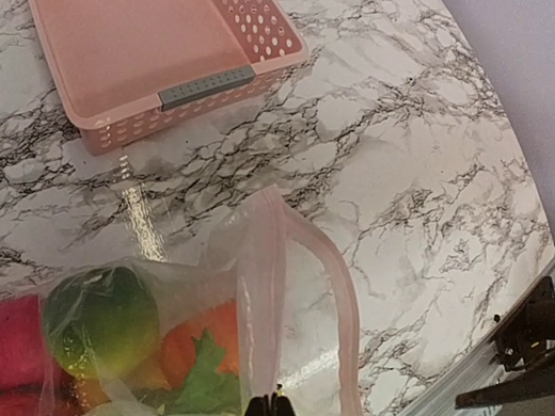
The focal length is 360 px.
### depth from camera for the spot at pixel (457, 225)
0.434 m.

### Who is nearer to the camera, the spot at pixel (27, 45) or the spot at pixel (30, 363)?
The spot at pixel (30, 363).

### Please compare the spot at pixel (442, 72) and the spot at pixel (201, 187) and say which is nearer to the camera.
The spot at pixel (201, 187).

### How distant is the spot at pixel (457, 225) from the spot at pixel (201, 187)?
0.328 m.

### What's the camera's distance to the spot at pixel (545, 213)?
0.553 m.

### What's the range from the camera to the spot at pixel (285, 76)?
0.386 m.

